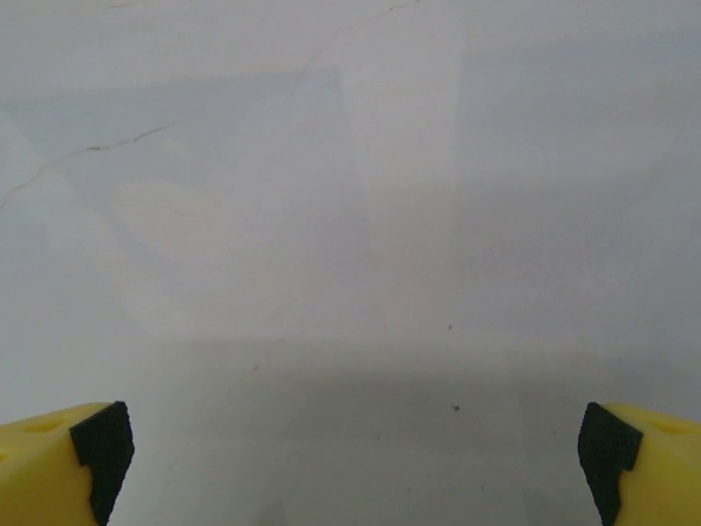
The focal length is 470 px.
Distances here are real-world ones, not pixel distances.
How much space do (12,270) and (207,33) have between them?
187 mm

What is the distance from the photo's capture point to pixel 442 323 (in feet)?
0.496

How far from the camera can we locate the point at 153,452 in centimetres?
14.0

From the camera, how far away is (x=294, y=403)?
143 millimetres

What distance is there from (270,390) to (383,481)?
0.146 feet

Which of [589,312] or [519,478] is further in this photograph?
[589,312]

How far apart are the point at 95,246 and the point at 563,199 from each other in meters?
0.191

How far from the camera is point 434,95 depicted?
22.3cm

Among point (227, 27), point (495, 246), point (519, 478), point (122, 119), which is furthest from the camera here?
point (227, 27)

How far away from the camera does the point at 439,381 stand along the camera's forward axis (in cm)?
14.0

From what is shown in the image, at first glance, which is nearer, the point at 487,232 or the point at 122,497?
the point at 122,497

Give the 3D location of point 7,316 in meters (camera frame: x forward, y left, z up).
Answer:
(0.181, 0.135, -0.021)

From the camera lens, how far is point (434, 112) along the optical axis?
215 millimetres

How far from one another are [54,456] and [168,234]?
0.432ft

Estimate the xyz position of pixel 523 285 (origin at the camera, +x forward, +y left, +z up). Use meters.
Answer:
(0.155, -0.058, -0.007)

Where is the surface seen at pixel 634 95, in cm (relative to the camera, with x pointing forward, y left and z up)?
(20.2, -12.4, 7.4)

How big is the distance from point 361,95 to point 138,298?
141 millimetres

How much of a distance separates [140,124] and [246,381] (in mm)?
167

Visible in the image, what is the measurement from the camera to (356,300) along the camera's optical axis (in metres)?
0.161

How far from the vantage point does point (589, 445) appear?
3.59 inches

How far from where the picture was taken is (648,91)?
0.661 feet

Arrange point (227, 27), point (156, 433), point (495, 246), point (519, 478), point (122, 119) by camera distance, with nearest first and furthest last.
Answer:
point (519, 478) → point (156, 433) → point (495, 246) → point (122, 119) → point (227, 27)

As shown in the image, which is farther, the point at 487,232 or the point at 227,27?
the point at 227,27
